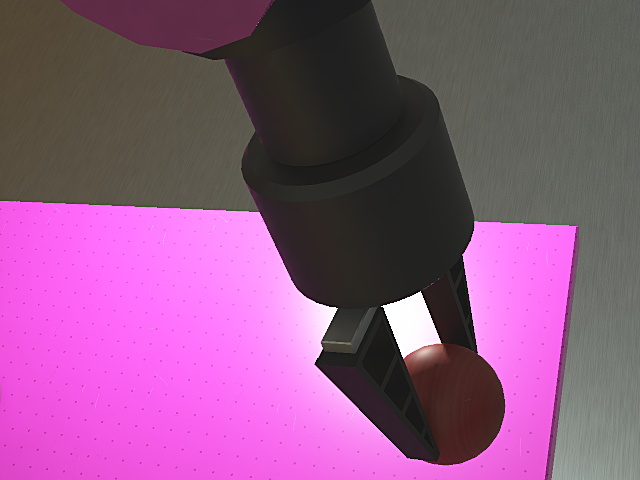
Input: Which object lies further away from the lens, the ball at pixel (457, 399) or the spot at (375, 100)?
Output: The ball at pixel (457, 399)
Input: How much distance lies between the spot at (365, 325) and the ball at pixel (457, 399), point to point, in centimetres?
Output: Approximately 8.2 centimetres
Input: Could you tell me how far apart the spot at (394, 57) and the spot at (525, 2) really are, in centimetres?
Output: Approximately 29.3 centimetres
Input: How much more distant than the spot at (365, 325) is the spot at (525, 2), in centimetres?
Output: Approximately 176.0 centimetres
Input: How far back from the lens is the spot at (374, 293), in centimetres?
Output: Approximately 40.7 centimetres
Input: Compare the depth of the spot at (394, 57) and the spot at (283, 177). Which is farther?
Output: The spot at (394, 57)
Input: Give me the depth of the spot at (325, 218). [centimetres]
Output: Approximately 38.6 centimetres
